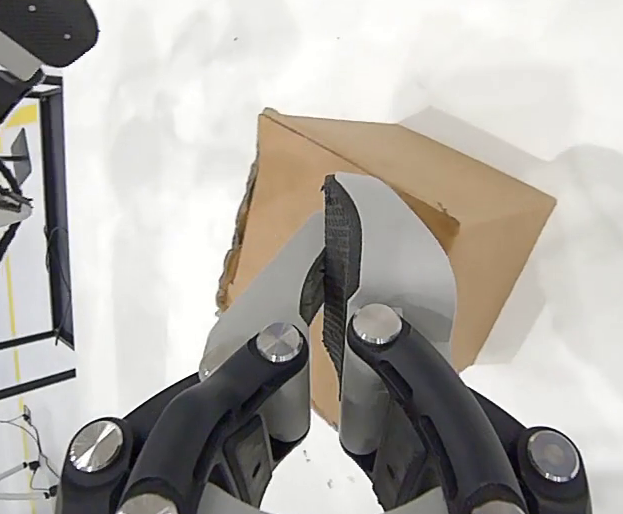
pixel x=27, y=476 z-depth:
244.4 centimeters
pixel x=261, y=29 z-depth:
26.7 centimeters
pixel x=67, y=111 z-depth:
45.8 centimeters
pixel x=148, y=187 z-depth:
37.7 centimeters
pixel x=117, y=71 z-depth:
38.6 centimeters
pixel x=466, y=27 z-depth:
18.2 centimeters
